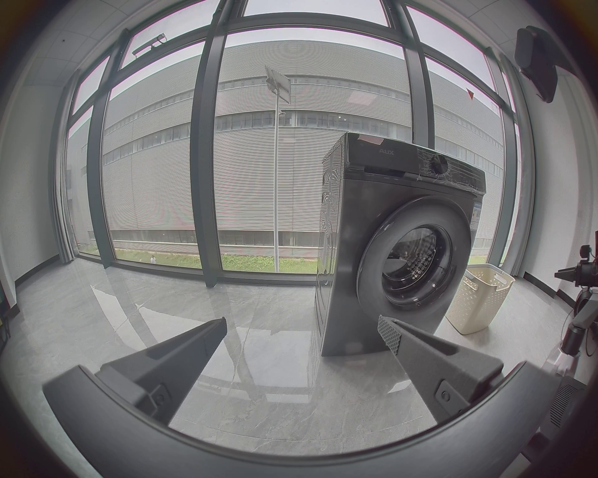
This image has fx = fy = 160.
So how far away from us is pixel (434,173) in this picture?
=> It's about 35.6 cm away.
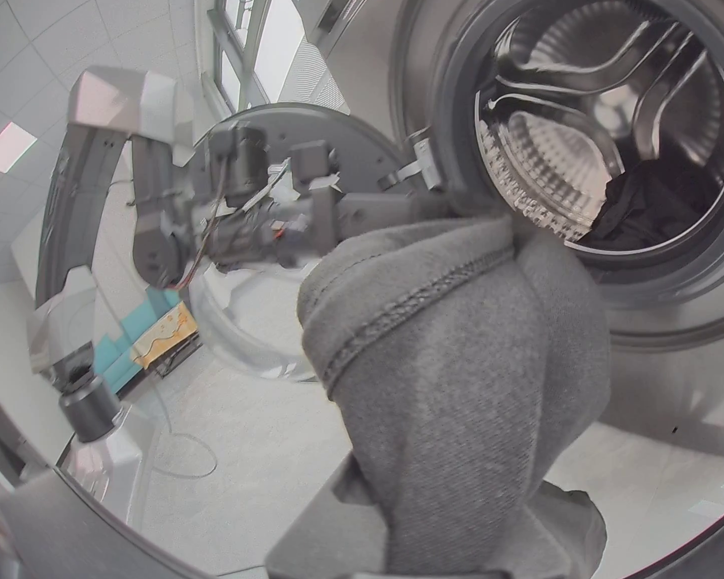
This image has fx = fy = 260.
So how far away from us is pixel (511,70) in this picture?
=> It's about 34.1 cm away.
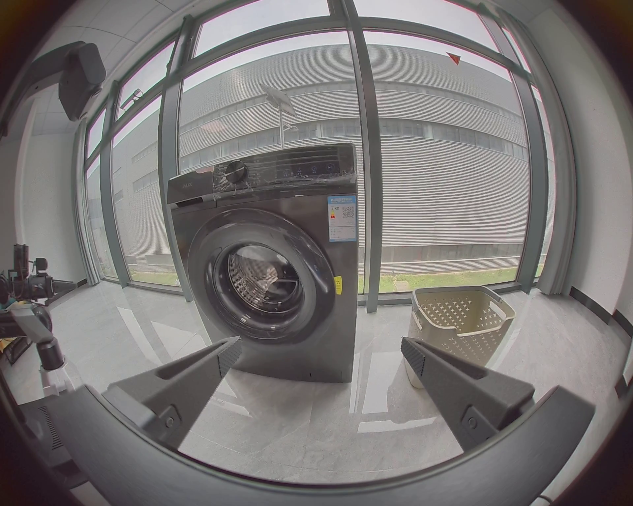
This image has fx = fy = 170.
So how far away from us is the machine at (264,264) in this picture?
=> It's about 50.6 cm away.
